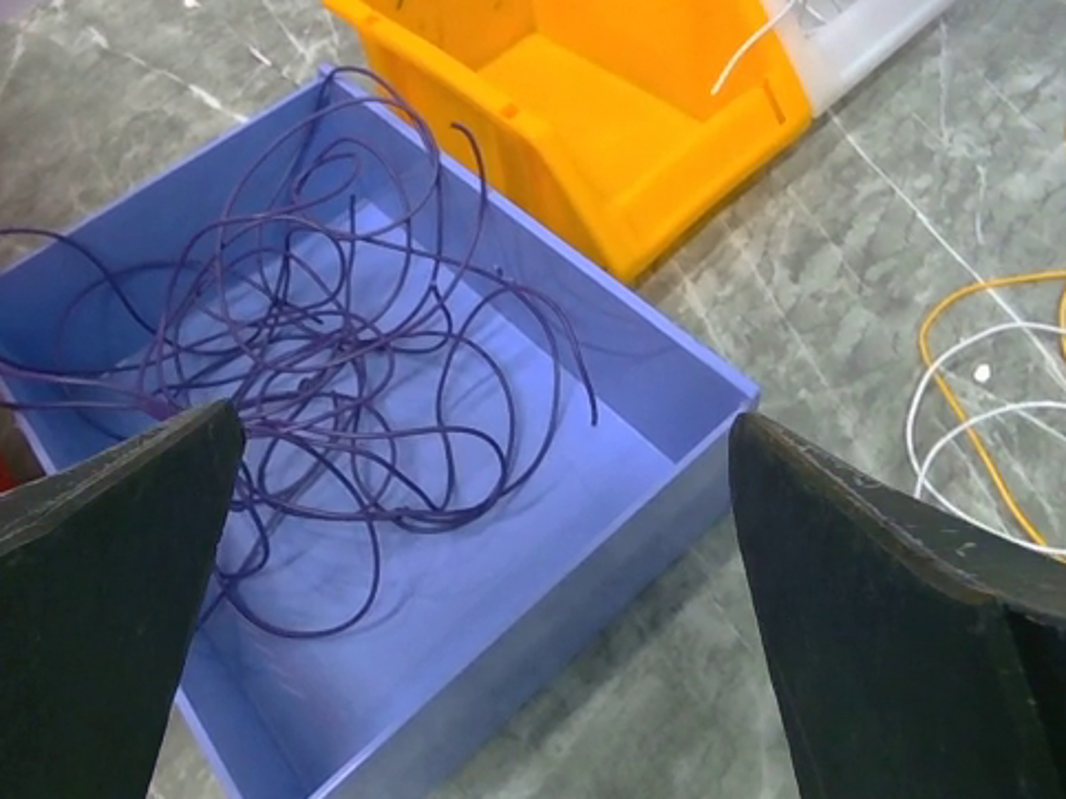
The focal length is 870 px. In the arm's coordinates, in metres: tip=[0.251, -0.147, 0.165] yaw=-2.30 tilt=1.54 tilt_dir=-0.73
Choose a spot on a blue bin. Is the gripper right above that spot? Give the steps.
Blue bin: at (327, 736)
Going straight down, the gripper lands at: (542, 618)
Error right in the picture ≈ -0.074 m
Error up in the picture ≈ -0.015 m
Picture right, in the arm's axes = (cos(yaw), sin(yaw)) = (cos(-2.30), sin(-2.30)) = (-0.666, -0.746)
Picture up, in the arm's axes = (-sin(yaw), cos(yaw)) = (0.746, -0.666)
Move = error right × picture right + error up × picture up = -0.074 × (-0.666, -0.746) + (-0.015) × (0.746, -0.666) = (0.038, 0.065) m
Target = tip + move = (0.251, -0.147) + (0.038, 0.065) = (0.289, -0.082) m
Distance to move = √(0.038² + 0.065²) = 0.075 m
Lined up (within 0.02 m)? 0.075 ≥ 0.02, so no
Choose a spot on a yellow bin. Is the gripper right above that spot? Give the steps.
Yellow bin: at (539, 25)
Going straight down, the gripper lands at: (542, 618)
Error right in the picture ≈ -0.003 m
Error up in the picture ≈ 0.330 m
Picture right, in the arm's axes = (cos(yaw), sin(yaw)) = (cos(-2.30), sin(-2.30)) = (-0.666, -0.746)
Picture up, in the arm's axes = (-sin(yaw), cos(yaw)) = (0.746, -0.666)
Move = error right × picture right + error up × picture up = -0.003 × (-0.666, -0.746) + 0.330 × (0.746, -0.666) = (0.248, -0.218) m
Target = tip + move = (0.251, -0.147) + (0.248, -0.218) = (0.499, -0.365) m
Distance to move = √(0.248² + (-0.218)²) = 0.330 m
Lined up (within 0.02 m)? 0.330 ≥ 0.02, so no
